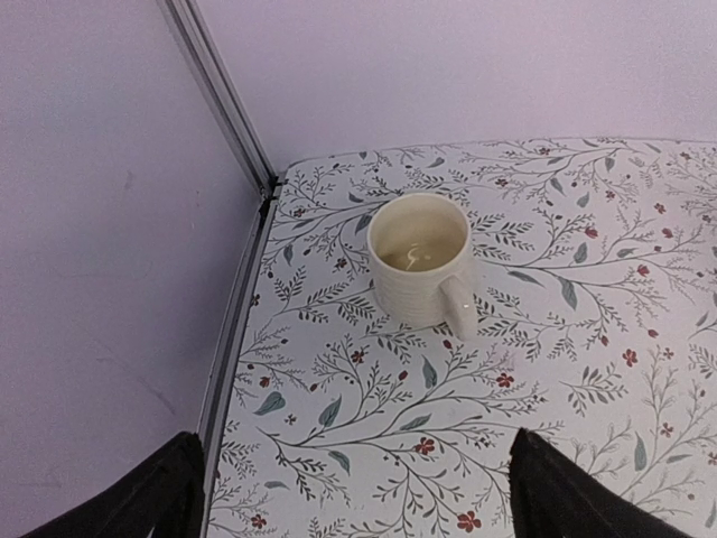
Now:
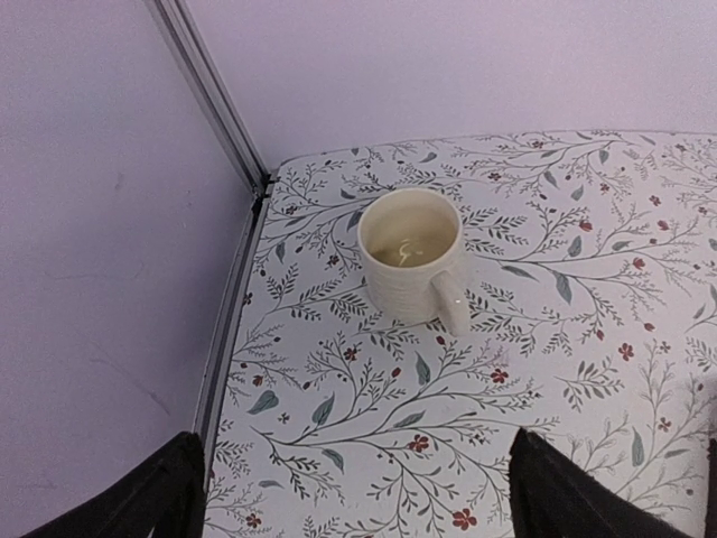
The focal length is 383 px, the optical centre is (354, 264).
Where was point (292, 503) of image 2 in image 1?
[298, 504]
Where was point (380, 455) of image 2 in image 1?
[386, 457]
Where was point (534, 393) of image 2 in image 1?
[539, 398]
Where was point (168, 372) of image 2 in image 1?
[174, 372]
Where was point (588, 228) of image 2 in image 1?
[594, 234]
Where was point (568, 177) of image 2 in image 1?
[574, 184]
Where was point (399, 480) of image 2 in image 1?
[405, 482]
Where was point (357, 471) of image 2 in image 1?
[364, 473]
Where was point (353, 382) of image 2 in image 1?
[360, 385]
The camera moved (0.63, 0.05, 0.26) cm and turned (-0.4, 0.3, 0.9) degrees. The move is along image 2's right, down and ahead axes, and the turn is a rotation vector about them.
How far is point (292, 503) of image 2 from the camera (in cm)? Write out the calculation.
Match in image 1: (298, 504)
Lens distortion: too large to triangulate
Depth ≈ 28.1 cm
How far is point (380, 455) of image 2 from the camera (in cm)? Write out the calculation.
Match in image 1: (386, 457)
Lens distortion: too large to triangulate
Depth ≈ 29.3 cm
